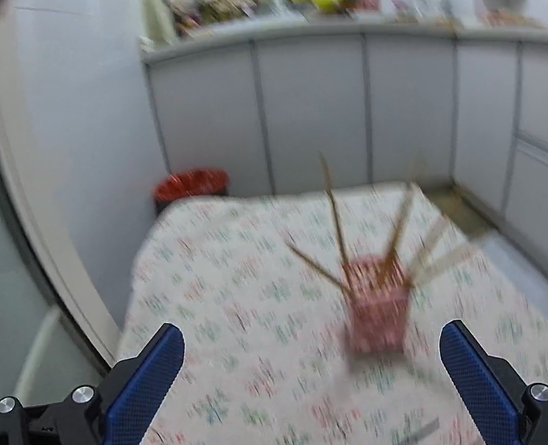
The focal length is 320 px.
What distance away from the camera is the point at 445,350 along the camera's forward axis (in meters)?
0.09

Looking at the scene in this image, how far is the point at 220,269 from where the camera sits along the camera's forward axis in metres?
0.56

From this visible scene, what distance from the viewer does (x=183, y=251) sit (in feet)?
1.98

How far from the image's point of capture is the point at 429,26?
3.127 feet

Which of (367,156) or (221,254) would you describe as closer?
(221,254)

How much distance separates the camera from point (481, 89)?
3.022 ft

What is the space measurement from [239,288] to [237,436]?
25.3 centimetres

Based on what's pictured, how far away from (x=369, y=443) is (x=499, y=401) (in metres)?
0.27

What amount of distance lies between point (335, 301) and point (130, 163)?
0.72 meters

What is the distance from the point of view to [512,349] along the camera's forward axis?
29.9 cm

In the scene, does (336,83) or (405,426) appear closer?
(405,426)

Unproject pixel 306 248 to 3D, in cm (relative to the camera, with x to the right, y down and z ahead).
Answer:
(5.9, 4.6, 57.7)

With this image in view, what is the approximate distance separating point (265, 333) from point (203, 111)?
0.92 m

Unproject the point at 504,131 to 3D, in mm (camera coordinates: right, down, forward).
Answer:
(768, -324, 850)

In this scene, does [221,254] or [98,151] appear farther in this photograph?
[98,151]

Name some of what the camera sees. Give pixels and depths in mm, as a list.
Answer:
- flowered table [225,290]: 510 mm
- cabinets [313,113]: 1132 mm
- pink basket [377,308]: 319 mm

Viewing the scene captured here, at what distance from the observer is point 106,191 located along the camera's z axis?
0.71 metres

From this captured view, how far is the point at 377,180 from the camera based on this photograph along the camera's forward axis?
1.28 metres
